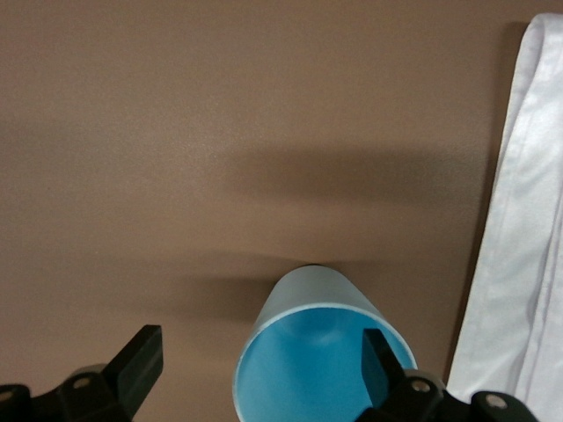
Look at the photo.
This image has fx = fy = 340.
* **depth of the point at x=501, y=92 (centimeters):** 20
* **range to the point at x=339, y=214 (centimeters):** 21
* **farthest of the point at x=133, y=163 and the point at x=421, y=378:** point at x=133, y=163
